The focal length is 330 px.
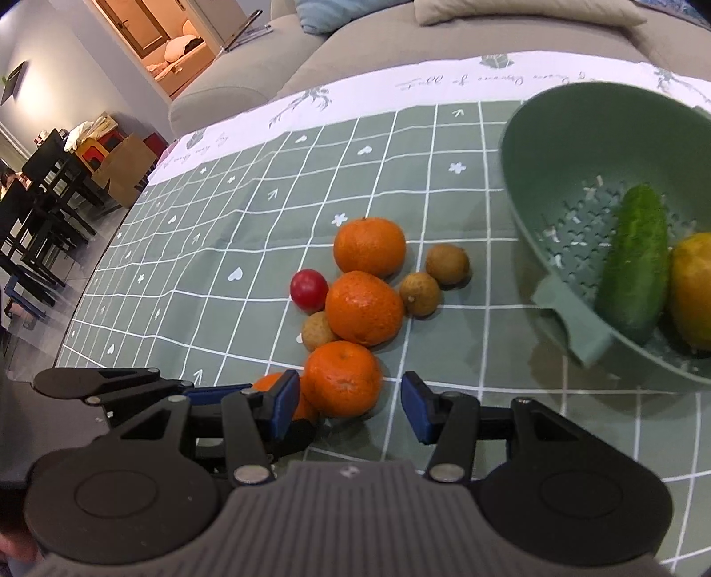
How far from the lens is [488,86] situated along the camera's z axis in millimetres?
303

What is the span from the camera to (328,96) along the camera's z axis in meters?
0.422

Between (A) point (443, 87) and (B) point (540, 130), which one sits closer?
(B) point (540, 130)

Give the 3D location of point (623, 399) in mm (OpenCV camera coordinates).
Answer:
(145, 53, 127)

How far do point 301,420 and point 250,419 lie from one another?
9.3 centimetres

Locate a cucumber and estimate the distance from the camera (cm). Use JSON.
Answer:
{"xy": [635, 262], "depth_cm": 10.5}

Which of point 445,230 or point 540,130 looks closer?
point 540,130

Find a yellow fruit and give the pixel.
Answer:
(693, 289)

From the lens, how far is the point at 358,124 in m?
0.344

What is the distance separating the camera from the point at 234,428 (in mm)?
73

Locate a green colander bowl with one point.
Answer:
(573,350)

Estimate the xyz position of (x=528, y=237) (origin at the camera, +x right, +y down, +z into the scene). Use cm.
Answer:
(6.5, -2.3, 11.0)

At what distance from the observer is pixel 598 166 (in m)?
0.175

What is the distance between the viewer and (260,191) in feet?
1.123

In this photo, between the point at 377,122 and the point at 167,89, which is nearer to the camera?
the point at 377,122

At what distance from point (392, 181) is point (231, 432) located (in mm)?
246

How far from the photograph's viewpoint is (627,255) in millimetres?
110

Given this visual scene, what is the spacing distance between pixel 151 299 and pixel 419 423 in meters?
0.345

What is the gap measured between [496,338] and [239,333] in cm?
18.8

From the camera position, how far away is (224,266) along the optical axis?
299 mm
